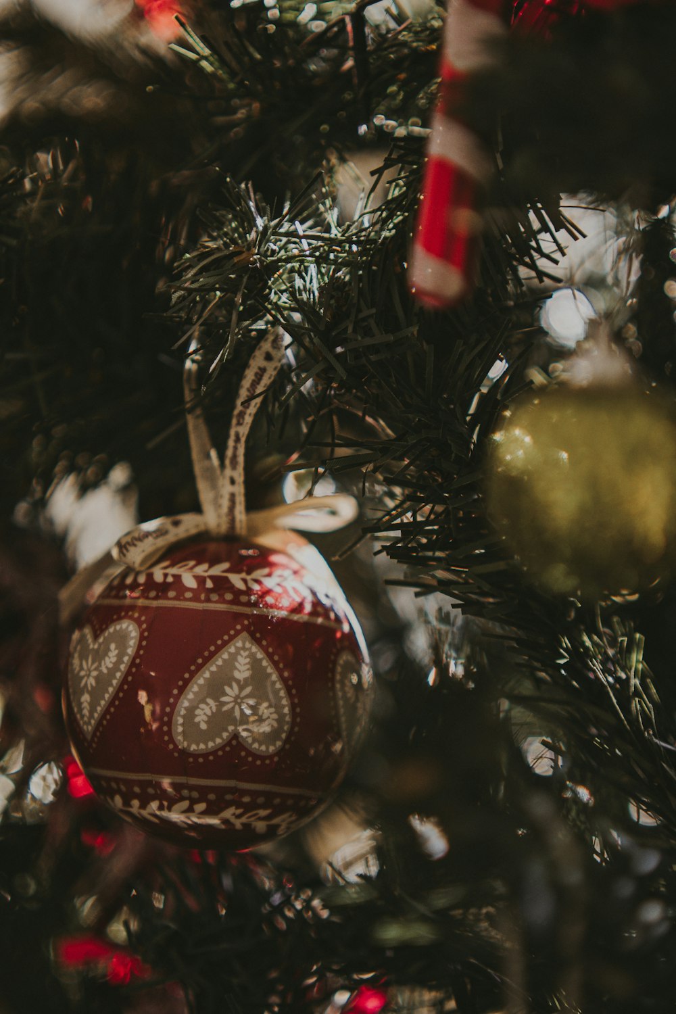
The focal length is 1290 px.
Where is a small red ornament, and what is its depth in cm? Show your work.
Position in the image: (217, 693)
Edges: (129, 818), (305, 569)
Size in the image = sqrt((305 - 129)^2 + (818 - 569)^2) = 305 px
True size: about 7.1 cm
Distance = focal length * true size / size in the image = 1290 * 7.1 / 305 = 30.0 cm
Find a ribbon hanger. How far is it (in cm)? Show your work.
Position in the image: (215, 486)
Edges: (63, 622), (282, 362)
Size in the image = sqrt((282 - 63)^2 + (622 - 362)^2) = 340 px
True size: about 8.5 cm
Distance = focal length * true size / size in the image = 1290 * 8.5 / 340 = 32.2 cm
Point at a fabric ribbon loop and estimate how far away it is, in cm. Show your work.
Position in the image: (204, 451)
Edges: (210, 530), (269, 332)
Size in the image = sqrt((269 - 210)^2 + (530 - 332)^2) = 207 px
True size: about 5.2 cm
Distance = focal length * true size / size in the image = 1290 * 5.2 / 207 = 32.4 cm
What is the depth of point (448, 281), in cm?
23.5
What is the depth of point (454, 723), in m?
0.363
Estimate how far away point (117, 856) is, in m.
0.375
